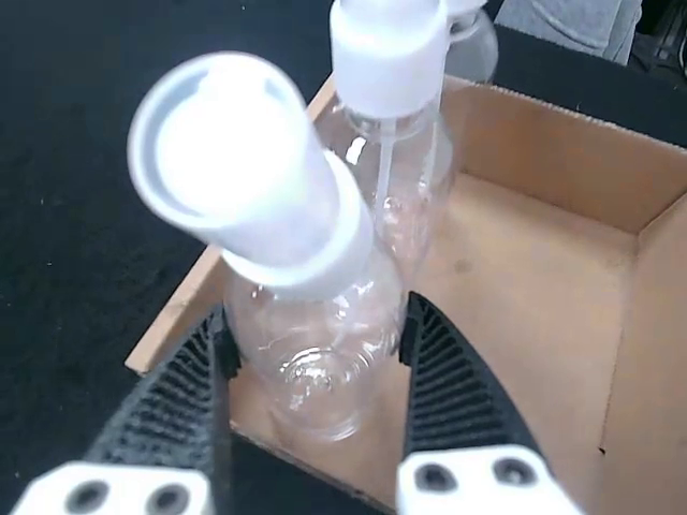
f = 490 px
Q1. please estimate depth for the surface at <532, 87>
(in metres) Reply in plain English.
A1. The range from the camera to the surface at <532, 87> is 0.258 m.

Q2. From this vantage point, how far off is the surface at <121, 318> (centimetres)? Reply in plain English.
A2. From where the picture was taken, the surface at <121, 318> is about 19.5 cm away.

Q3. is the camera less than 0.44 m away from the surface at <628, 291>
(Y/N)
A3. Y.

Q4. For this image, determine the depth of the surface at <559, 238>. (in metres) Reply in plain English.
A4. The surface at <559, 238> appears at a camera distance of 0.212 m.

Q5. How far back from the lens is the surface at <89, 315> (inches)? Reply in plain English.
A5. Along the camera's viewing axis, the surface at <89, 315> is 7.7 in out.

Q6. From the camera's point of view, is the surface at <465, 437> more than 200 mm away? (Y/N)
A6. N.

